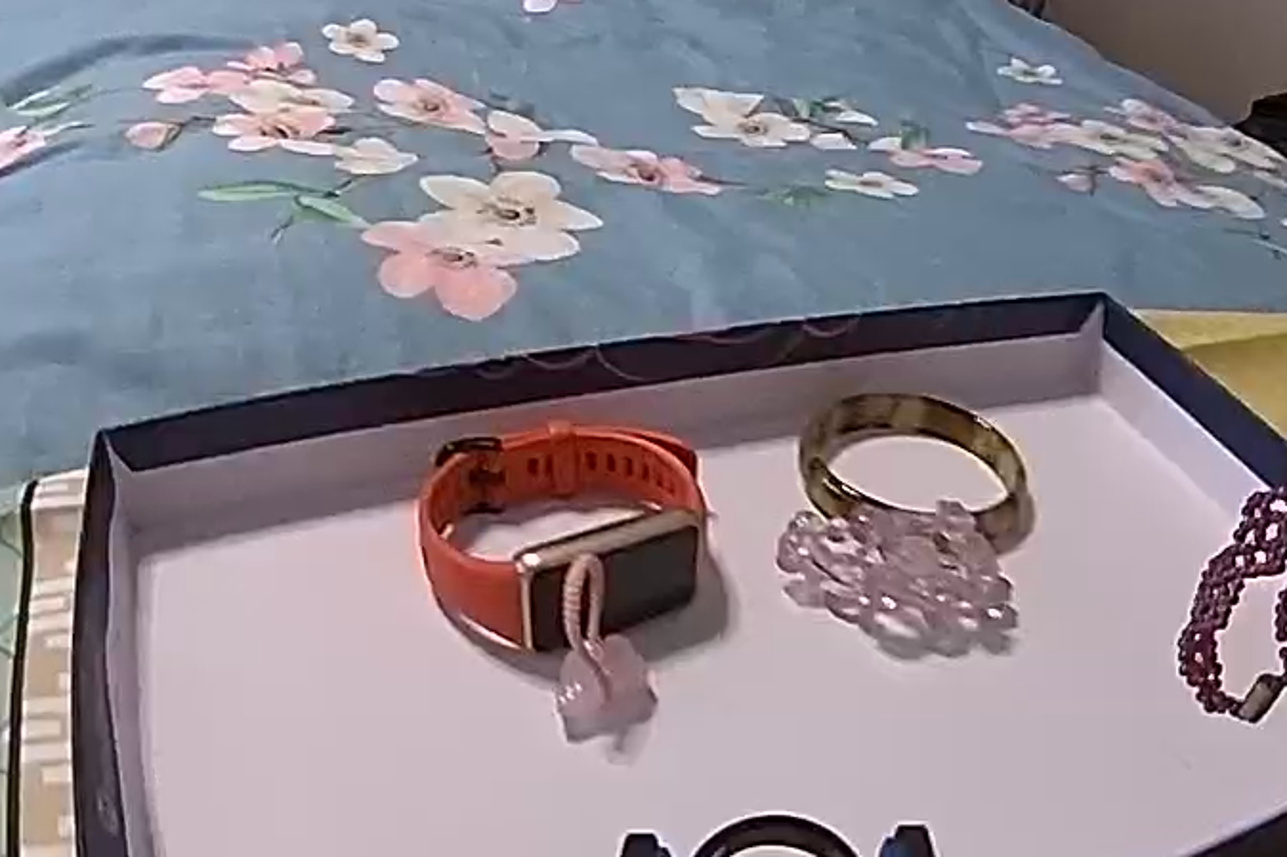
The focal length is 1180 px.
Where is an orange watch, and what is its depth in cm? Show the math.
Pixel: (648, 554)
Edge pixels: (423, 558), (707, 512)
Apparent size = √((707 - 423)² + (558 - 512)²) = 288 px
Real size ≈ 6.3 cm
Depth = focal length · real size / apparent size = 1180 · 6.3 / 288 = 25.8 cm
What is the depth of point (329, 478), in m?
0.280
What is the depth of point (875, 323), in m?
0.333
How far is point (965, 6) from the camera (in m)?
1.165
